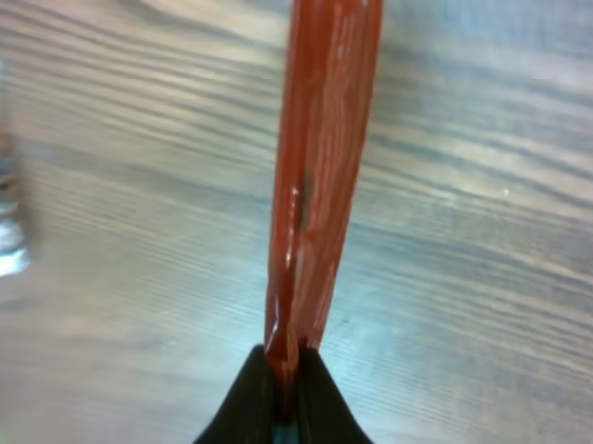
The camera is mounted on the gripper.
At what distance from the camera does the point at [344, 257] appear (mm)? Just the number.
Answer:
165
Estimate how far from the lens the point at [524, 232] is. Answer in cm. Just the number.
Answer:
14.8
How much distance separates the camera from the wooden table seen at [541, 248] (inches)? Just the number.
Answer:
5.9
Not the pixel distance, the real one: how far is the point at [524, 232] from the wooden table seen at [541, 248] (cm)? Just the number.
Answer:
0.9
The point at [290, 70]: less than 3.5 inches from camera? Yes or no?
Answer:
no
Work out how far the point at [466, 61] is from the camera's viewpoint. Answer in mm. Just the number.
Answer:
133
